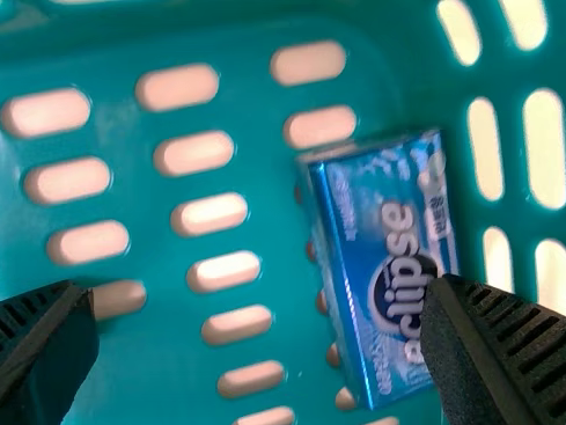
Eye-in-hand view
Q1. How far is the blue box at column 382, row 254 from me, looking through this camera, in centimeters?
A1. 12.6

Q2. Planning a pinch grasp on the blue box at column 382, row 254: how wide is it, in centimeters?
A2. 3.9

